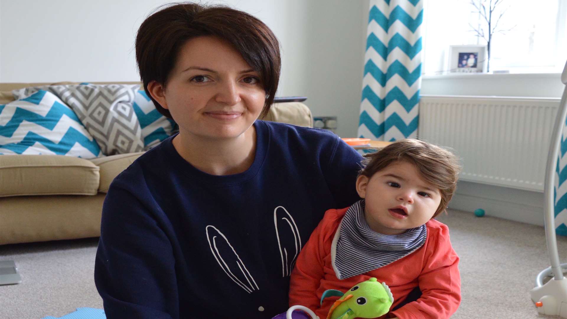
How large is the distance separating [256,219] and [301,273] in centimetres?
15

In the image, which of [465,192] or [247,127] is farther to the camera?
[465,192]

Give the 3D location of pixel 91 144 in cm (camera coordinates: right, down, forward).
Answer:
(-102, -8, 287)

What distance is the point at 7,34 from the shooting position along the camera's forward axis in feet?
10.2

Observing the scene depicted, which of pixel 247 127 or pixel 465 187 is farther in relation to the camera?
pixel 465 187

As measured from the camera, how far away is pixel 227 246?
3.41ft

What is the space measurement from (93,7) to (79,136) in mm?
983

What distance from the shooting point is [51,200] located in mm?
2461

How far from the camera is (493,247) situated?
8.51 feet

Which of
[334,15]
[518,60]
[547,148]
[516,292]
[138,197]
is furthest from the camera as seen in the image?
[334,15]

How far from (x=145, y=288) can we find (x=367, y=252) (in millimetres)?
437

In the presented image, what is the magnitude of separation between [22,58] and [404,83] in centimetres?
235

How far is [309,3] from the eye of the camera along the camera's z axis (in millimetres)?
4105

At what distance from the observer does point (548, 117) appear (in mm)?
2775

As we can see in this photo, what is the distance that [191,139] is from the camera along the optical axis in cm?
104

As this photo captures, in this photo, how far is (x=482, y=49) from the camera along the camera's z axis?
334 centimetres

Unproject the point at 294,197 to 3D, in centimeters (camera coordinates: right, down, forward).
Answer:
(2, 8, 110)

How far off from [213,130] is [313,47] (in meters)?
3.31

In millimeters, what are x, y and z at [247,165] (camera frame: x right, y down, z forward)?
(-72, 12, 1086)

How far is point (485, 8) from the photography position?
3.43 meters

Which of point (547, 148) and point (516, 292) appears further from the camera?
point (547, 148)

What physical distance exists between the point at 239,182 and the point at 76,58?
2.69m

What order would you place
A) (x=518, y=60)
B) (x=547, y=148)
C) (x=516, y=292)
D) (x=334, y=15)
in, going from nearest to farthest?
(x=516, y=292) → (x=547, y=148) → (x=518, y=60) → (x=334, y=15)
